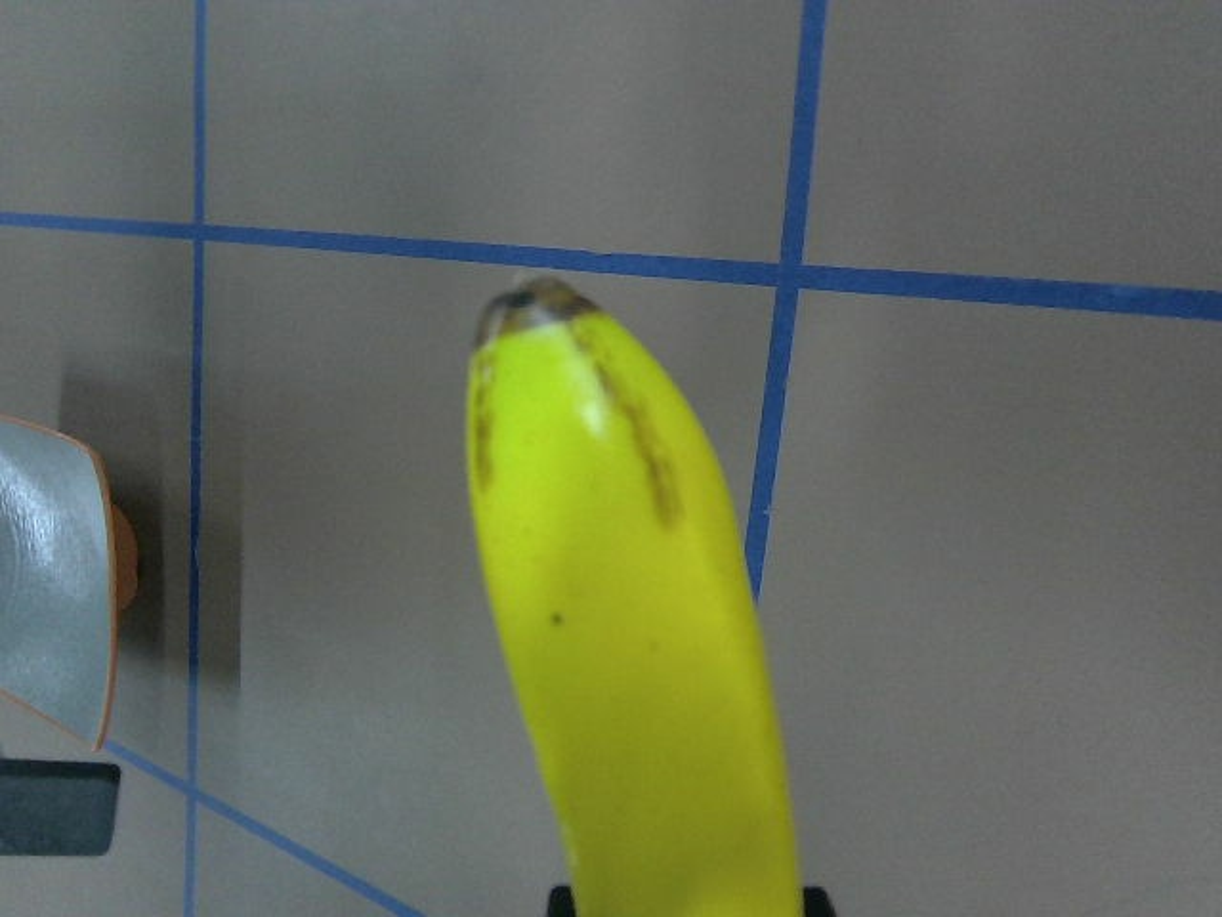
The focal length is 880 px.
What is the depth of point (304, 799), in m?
0.583
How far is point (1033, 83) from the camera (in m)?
0.327
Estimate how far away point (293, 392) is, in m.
0.546
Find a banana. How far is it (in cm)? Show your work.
Pixel: (600, 497)
Edge pixels: (498, 633), (747, 581)
Span in the image = sqrt((747 - 498)^2 + (633 - 581)^2) = 254 px
Actual span: about 3.5 cm
Distance = focal length * actual span / span in the image = 880 * 3.5 / 254 = 12.1 cm
